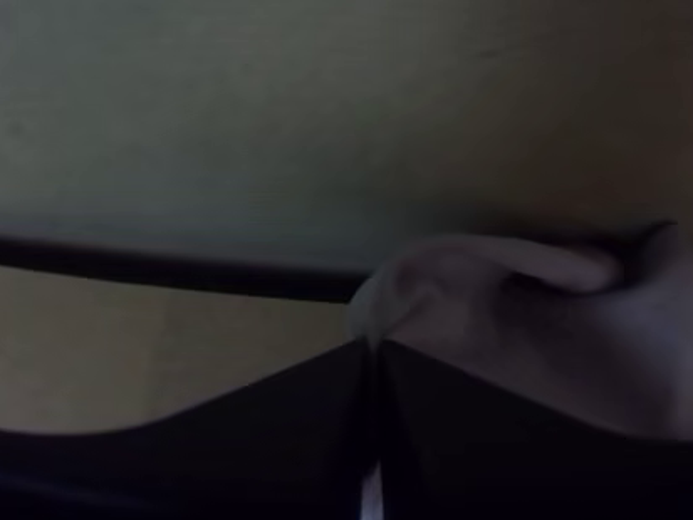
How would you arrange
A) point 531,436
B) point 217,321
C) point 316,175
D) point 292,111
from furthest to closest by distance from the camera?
point 217,321 > point 316,175 > point 292,111 > point 531,436

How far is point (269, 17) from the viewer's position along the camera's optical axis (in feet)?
0.386

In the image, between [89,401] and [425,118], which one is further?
[89,401]

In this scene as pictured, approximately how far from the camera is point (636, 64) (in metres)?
0.124

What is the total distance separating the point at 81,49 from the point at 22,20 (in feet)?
0.057

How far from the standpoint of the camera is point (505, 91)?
13.6 cm

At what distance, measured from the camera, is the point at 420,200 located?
180mm

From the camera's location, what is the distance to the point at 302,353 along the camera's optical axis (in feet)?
0.646

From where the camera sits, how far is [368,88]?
137 mm

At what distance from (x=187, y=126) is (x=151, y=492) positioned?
0.127 m

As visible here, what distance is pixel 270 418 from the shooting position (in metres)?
0.066

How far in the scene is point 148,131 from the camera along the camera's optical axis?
153mm

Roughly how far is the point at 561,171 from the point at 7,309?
19.5cm

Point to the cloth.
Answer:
[593,348]

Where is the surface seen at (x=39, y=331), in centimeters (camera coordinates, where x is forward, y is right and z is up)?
(18.6, -10.9, -2.8)

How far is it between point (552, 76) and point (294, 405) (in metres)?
0.103

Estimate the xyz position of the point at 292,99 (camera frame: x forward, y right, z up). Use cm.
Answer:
(14.2, -1.4, 4.0)

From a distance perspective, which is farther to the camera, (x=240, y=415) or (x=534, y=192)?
(x=534, y=192)
